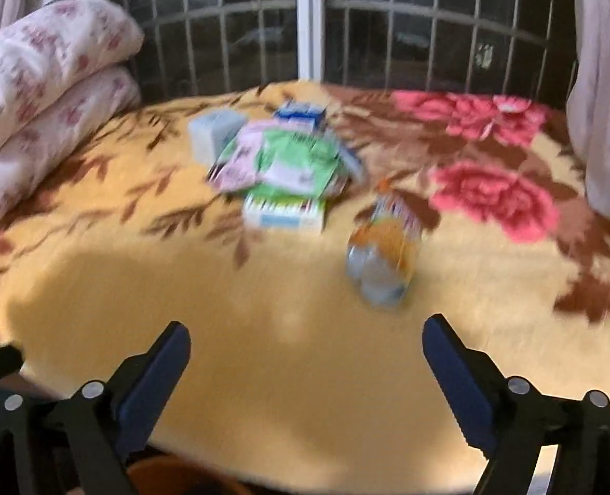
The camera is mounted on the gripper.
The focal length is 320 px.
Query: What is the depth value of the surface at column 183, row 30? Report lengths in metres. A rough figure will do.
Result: 0.69 metres
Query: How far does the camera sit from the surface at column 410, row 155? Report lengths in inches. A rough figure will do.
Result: 18 inches
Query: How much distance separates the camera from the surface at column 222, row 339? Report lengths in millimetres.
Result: 209 millimetres
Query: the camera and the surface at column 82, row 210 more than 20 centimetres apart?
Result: Yes
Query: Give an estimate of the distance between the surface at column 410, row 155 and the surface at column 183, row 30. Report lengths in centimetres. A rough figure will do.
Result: 73 centimetres
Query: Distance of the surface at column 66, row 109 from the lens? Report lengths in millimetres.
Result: 443 millimetres
